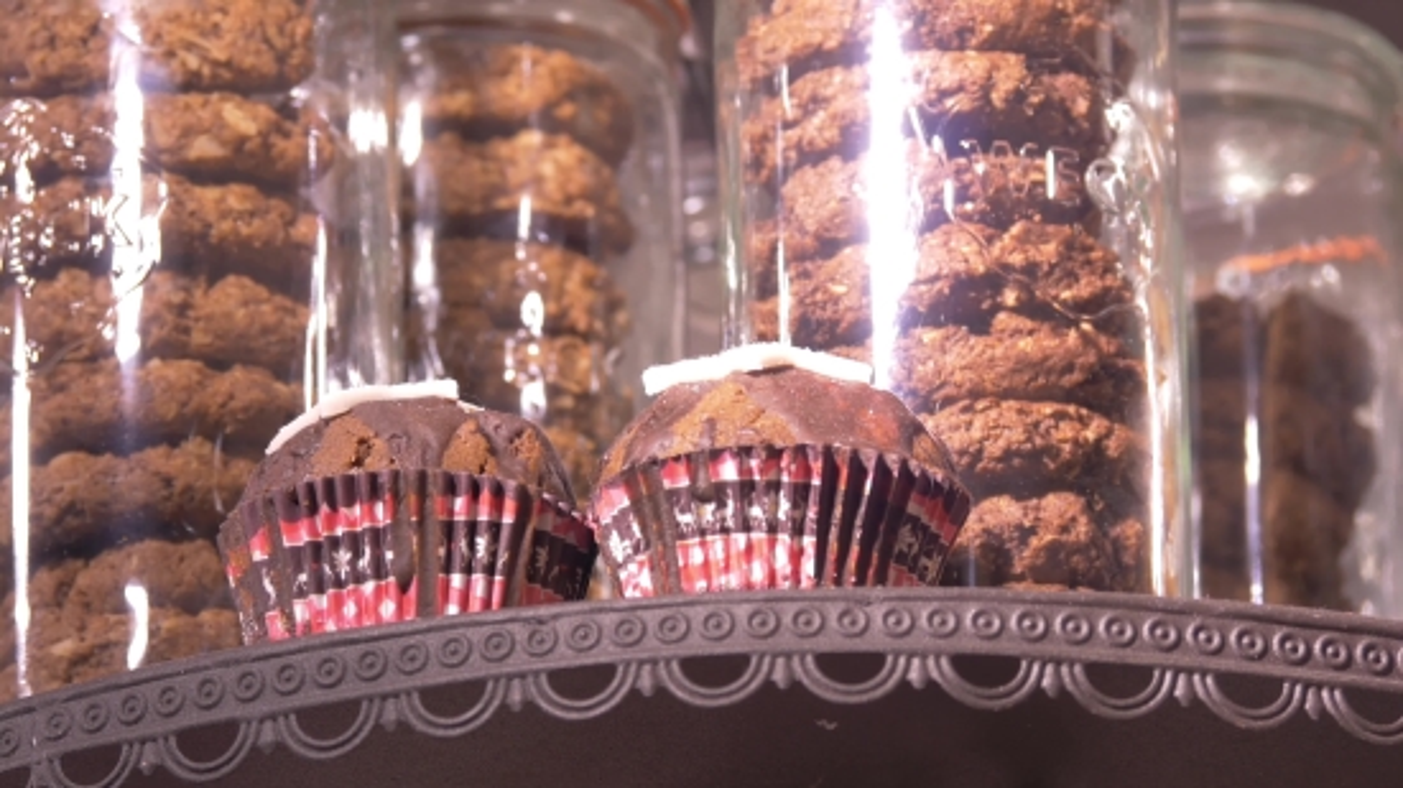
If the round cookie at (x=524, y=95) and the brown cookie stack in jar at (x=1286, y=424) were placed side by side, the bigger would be the brown cookie stack in jar.
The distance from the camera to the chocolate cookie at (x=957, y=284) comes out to 38 inches.
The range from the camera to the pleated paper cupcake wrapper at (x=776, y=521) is 34 inches.
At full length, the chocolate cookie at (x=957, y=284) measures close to 3 inches.
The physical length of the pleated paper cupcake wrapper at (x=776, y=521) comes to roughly 3 inches.
